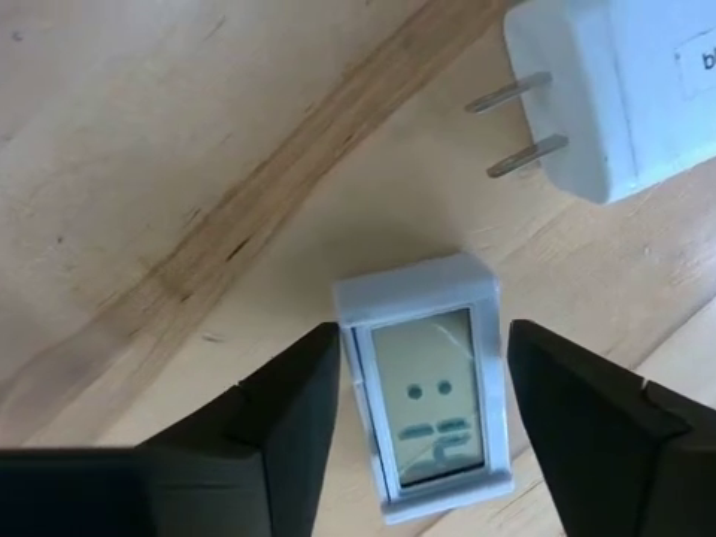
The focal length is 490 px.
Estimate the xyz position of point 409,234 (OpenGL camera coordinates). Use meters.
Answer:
(0.012, 0.008, -0.112)

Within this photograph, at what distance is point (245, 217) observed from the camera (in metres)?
0.11

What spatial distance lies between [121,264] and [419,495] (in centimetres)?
8.9

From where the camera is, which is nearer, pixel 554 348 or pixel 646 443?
pixel 646 443

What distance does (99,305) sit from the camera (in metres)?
0.11

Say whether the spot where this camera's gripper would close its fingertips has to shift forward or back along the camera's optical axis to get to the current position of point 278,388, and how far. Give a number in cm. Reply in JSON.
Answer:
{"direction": "back", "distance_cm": 3.4}

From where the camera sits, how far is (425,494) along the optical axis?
122mm

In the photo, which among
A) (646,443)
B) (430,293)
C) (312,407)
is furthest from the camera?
(430,293)

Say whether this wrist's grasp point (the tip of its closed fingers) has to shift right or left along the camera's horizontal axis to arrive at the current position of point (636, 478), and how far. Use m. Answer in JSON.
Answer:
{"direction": "right", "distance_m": 0.018}

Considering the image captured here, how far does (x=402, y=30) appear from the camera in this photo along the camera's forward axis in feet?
0.32

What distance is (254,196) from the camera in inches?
4.12

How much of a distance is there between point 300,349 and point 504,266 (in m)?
0.06

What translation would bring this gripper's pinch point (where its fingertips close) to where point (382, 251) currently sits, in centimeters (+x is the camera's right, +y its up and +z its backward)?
(-1.2, 2.2, -0.4)

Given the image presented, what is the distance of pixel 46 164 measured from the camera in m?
0.10

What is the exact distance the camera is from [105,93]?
0.310ft

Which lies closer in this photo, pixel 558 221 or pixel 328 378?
pixel 328 378

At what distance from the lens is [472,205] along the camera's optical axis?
0.365ft

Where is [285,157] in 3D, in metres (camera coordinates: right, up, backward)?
(-0.015, 0.023, -0.103)

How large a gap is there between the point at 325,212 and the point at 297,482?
5.6 centimetres

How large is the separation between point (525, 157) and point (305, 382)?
0.06 m

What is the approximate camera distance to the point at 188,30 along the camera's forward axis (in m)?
0.09

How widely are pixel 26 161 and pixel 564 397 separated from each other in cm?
10.8

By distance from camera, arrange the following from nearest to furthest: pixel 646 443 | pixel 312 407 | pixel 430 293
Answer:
1. pixel 646 443
2. pixel 312 407
3. pixel 430 293

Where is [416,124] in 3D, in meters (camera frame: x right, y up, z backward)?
(0.013, 0.031, -0.103)

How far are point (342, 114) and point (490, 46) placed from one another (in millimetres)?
34

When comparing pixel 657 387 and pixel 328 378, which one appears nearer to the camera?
pixel 657 387

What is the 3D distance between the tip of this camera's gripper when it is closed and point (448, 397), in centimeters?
1.5
